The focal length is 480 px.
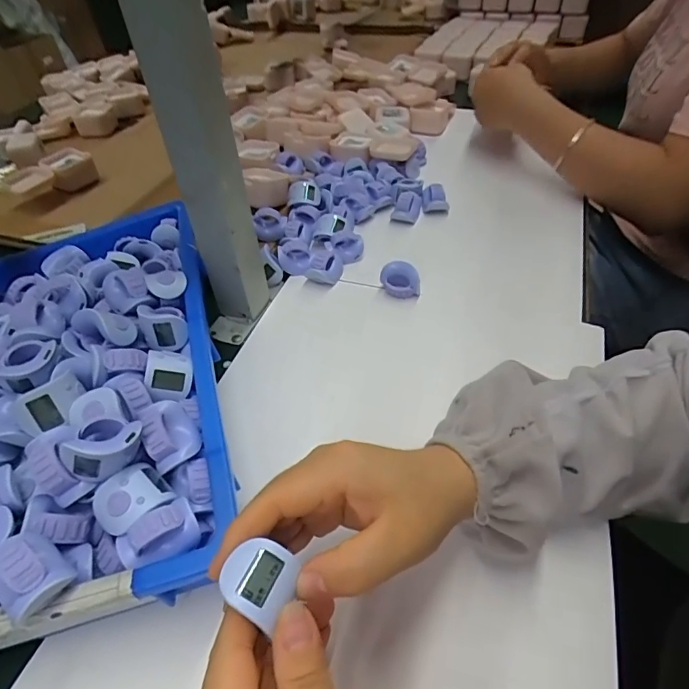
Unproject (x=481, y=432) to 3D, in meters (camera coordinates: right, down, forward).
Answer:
(0.078, 0.050, 0.270)

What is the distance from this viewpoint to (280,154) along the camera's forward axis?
633mm

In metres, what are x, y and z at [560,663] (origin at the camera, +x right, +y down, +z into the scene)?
(0.128, 0.189, 0.282)

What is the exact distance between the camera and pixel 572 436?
0.875ft

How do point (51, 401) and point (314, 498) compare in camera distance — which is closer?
point (314, 498)

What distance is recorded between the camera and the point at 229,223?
1.282 ft

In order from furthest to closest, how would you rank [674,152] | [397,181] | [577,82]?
[577,82] > [397,181] > [674,152]

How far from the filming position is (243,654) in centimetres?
19.1

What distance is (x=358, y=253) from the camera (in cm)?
51.3

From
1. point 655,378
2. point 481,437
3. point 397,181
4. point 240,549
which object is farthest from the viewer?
point 397,181

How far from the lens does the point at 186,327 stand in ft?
1.173

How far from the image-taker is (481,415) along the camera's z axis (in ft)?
0.916

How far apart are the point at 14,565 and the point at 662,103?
76.1 centimetres

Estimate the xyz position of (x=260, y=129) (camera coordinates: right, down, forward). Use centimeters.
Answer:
(-12.4, -31.6, 70.1)

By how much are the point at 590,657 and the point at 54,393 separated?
355mm

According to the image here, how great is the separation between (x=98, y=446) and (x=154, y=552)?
6.5 centimetres

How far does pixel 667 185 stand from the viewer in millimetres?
522

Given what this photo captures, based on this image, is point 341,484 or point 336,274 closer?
point 341,484

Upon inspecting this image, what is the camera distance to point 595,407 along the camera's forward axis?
0.286 metres

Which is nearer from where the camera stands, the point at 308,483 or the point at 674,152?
the point at 308,483

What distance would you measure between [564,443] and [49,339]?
1.124ft

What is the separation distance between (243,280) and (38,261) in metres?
0.209

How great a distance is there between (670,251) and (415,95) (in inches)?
18.00
